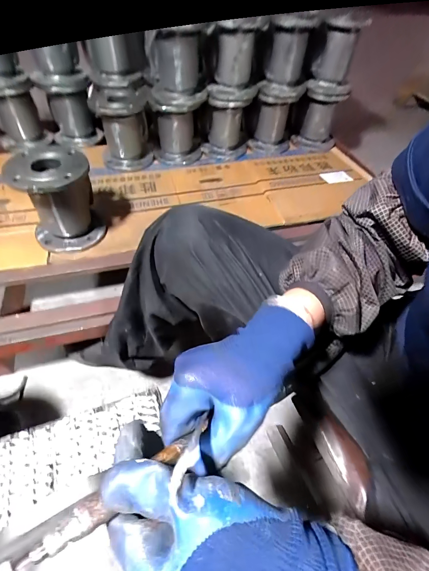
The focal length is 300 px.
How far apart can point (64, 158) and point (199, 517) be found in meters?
0.768

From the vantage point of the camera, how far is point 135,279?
0.461 m

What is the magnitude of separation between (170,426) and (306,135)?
1216 millimetres

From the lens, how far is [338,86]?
100.3cm

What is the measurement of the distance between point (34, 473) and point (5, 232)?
2.057 feet

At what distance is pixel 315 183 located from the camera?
3.250 feet

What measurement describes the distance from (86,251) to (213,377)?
67.9 centimetres

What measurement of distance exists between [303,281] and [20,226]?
82.0 centimetres

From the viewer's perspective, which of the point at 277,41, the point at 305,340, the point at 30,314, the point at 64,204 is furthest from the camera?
the point at 277,41

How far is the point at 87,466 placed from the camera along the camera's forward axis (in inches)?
16.54

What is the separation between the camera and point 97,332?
2.088 ft

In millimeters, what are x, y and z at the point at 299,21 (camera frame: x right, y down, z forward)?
(235, -728, 819)

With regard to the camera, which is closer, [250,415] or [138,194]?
[250,415]

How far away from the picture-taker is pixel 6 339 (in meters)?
0.625

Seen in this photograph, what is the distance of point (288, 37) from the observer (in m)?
0.834

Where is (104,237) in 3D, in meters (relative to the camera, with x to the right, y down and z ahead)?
(-0.309, -0.135, 0.833)

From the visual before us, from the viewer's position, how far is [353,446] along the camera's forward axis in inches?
15.53

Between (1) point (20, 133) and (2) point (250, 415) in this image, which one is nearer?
(2) point (250, 415)

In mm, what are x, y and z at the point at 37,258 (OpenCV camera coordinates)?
(-448, -68, 752)

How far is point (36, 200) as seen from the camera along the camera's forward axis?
0.674m

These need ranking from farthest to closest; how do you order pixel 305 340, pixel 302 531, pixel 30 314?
pixel 30 314 → pixel 305 340 → pixel 302 531

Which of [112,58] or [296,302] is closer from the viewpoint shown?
[296,302]

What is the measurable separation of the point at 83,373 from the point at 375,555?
69.9 cm
